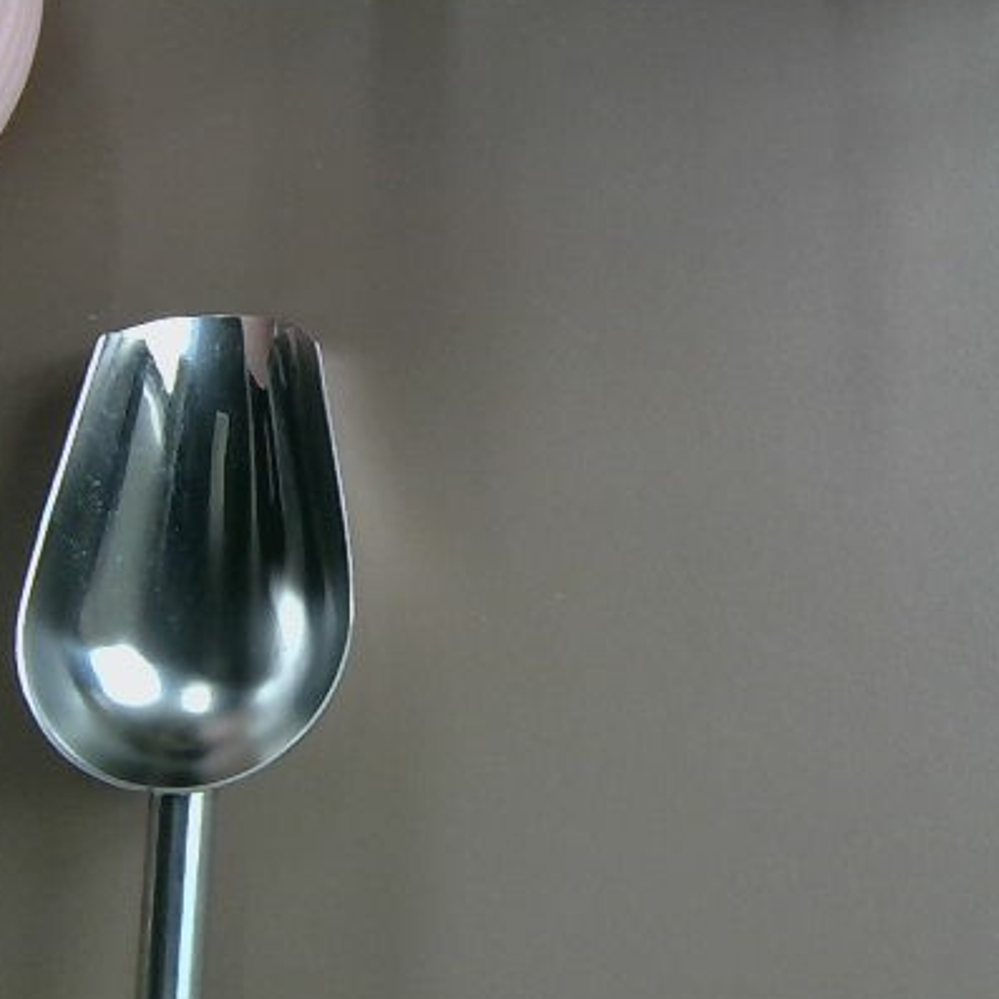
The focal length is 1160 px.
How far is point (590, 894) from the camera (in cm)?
36.5
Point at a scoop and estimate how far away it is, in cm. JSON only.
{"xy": [187, 595], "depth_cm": 35.3}
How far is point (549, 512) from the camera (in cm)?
37.2
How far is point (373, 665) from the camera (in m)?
0.371
